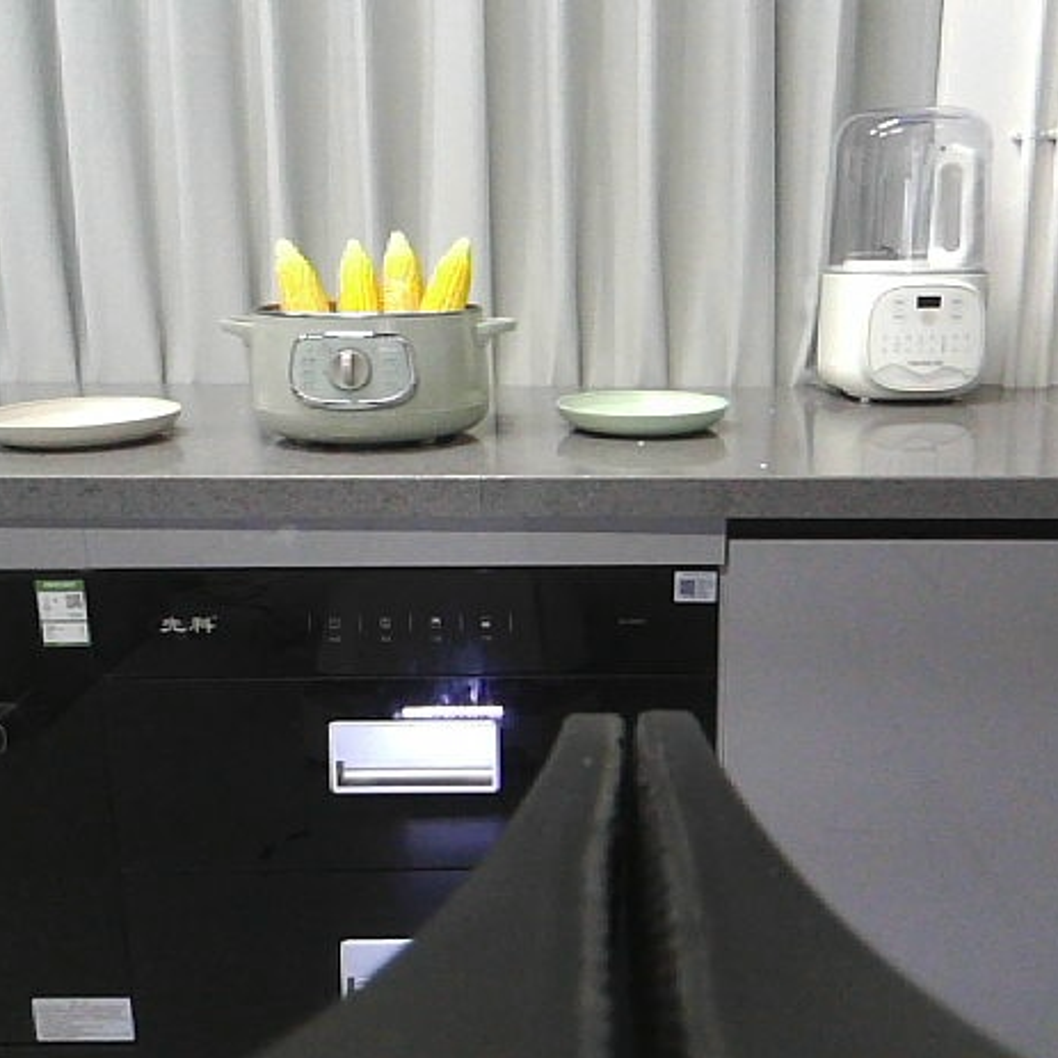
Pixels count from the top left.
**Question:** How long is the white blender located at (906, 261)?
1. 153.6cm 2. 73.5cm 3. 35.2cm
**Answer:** 3

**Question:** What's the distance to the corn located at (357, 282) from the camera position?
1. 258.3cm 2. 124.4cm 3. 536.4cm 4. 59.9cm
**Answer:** 2

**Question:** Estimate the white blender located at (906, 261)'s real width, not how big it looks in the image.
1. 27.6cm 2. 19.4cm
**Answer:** 2

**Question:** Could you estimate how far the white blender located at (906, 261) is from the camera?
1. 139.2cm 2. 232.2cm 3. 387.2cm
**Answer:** 1

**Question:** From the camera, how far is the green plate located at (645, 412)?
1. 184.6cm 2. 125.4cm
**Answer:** 2

